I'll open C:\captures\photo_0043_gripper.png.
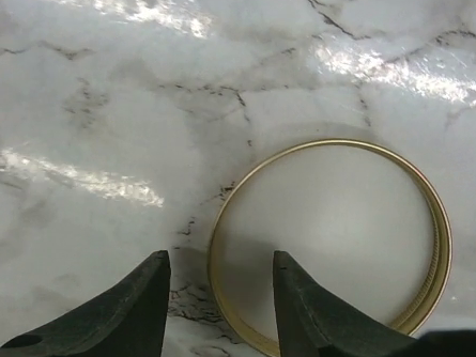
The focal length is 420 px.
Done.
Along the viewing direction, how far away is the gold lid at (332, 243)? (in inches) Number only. 6.1
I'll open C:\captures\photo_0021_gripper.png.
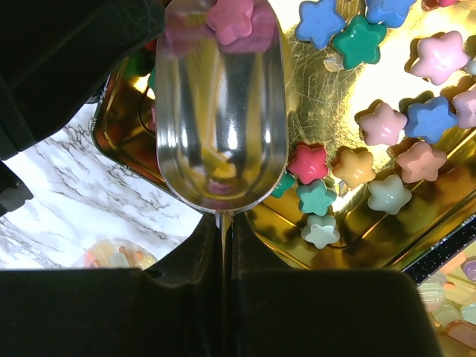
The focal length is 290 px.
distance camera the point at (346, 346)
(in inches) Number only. 1.2
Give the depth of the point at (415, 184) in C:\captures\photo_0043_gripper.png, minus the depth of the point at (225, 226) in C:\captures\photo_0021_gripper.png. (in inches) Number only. 1.2
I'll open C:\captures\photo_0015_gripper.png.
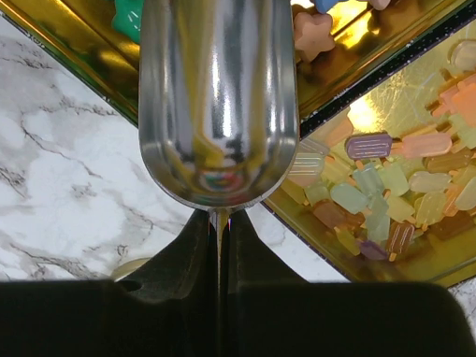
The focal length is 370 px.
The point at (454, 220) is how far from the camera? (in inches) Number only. 10.4
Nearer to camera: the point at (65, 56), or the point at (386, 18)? point at (65, 56)
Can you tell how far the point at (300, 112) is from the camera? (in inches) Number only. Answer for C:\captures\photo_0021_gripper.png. 6.7
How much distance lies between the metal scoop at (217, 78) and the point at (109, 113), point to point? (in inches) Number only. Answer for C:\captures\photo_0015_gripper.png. 4.2
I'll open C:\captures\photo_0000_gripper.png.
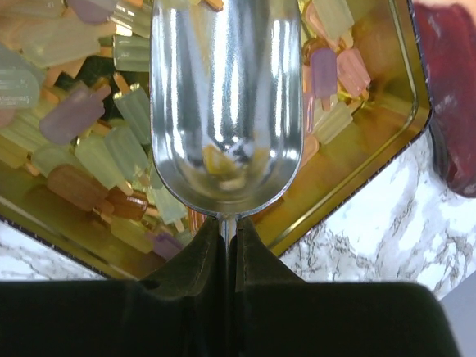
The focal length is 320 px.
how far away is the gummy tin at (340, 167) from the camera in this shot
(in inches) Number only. 7.5
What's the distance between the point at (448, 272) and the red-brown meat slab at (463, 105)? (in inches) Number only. 10.2
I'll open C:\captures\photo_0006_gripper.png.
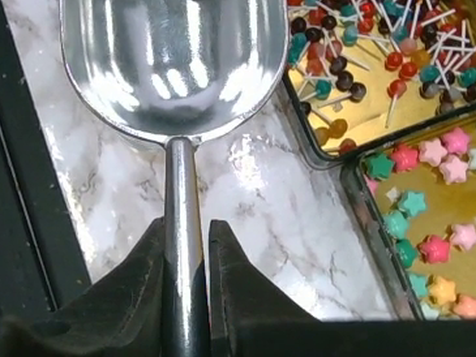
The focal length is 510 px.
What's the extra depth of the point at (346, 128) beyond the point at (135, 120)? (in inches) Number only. 12.6
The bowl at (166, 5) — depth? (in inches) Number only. 5.3
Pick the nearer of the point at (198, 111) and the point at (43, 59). point at (198, 111)
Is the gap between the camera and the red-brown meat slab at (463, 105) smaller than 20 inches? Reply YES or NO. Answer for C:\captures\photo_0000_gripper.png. YES
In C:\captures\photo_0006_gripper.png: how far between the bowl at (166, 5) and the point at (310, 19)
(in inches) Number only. 13.5
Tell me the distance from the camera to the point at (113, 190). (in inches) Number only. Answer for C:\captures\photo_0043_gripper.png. 6.0
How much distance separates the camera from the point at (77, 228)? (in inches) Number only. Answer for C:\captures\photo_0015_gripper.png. 10.5
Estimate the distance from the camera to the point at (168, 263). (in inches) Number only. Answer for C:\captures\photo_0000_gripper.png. 3.5
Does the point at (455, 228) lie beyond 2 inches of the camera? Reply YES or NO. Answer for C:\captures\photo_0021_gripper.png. YES
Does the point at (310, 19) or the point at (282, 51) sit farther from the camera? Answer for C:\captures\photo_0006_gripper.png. point at (310, 19)
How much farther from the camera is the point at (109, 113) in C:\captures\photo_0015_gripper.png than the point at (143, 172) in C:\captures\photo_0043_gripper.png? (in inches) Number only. 2.3
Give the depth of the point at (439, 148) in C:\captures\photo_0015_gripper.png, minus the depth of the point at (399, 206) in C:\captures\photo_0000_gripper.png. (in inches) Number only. -2.2
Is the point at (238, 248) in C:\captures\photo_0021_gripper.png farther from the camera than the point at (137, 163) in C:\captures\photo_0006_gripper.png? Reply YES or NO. NO
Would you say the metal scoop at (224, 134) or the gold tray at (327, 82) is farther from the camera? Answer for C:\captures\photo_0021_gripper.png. gold tray
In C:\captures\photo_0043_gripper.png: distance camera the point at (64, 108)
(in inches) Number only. 5.8
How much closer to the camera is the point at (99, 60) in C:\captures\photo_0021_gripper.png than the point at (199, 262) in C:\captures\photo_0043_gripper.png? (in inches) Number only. 2.0
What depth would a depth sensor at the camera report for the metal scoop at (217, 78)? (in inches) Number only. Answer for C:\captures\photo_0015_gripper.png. 5.0
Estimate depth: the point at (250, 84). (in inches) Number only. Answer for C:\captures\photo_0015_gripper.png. 5.0
